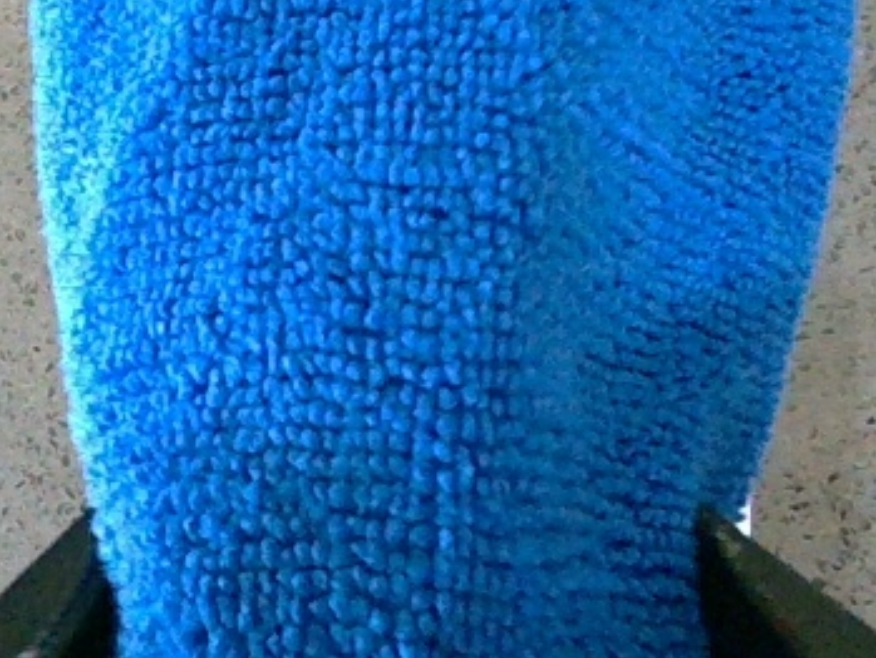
What planar nudge makes the fingers point straight at the towel seen at (425, 209) (mm)? Count right and up as positive.
(1, 39)
